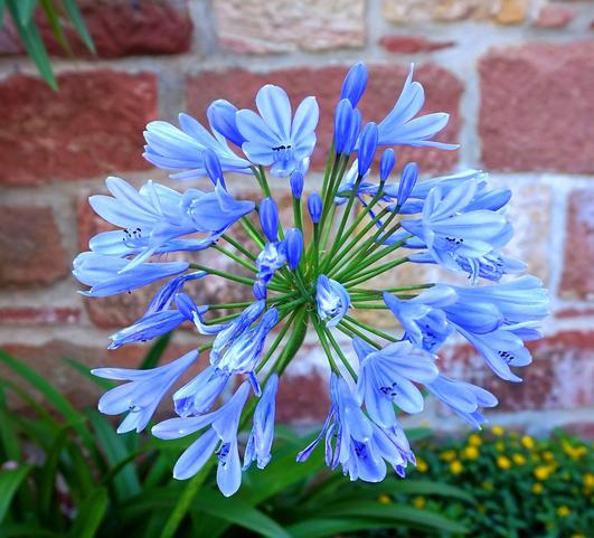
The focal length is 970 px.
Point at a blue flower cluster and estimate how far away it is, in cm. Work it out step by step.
Pixel: (309, 279)
Edge pixels: (87, 285), (537, 279)
Apparent size = √((537 − 87)² + (285 − 279)²) = 450 px
Real size ≈ 17.5 cm
Depth = focal length × real size / apparent size = 970 × 17.5 / 450 = 37.7 cm
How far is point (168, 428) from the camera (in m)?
0.38
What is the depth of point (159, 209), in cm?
36.2
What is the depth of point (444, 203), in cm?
35.8
